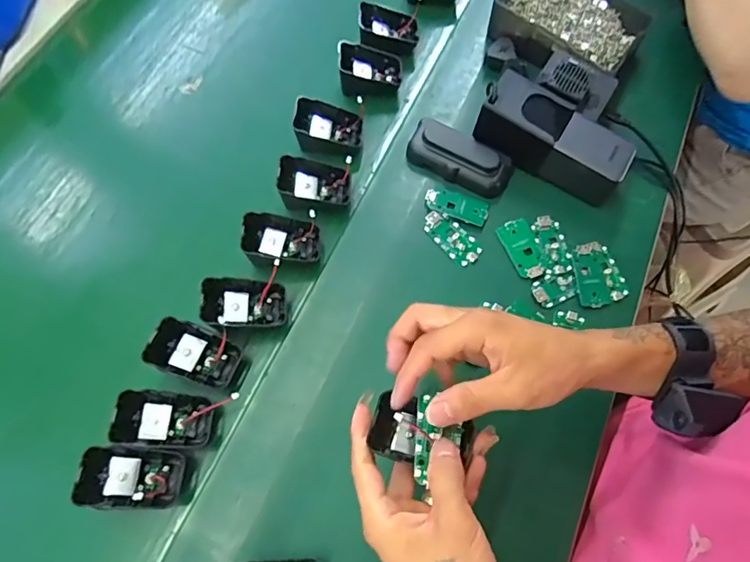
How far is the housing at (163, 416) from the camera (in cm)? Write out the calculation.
Edge pixels: (113, 415), (217, 425)
Real span ≈ 8.4 cm
Span in the image = √((217 − 113)² + (425 − 415)²) = 104 px
Focal length ≈ 490 px
Depth = focal length × real span ÷ span in the image = 490 × 8.4 ÷ 104 = 39.6 cm
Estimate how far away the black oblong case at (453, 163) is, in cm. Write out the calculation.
Edge pixels: (411, 137), (507, 184)
Real span ≈ 10.9 cm
Span in the image = √((507 − 411)² + (184 − 137)²) = 107 px
Depth = focal length × real span ÷ span in the image = 490 × 10.9 ÷ 107 = 49.9 cm
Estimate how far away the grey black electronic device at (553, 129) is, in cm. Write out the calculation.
Edge pixels: (484, 100), (620, 184)
Real span ≈ 16.3 cm
Span in the image = √((620 − 484)² + (184 − 100)²) = 160 px
Depth = focal length × real span ÷ span in the image = 490 × 16.3 ÷ 160 = 49.9 cm
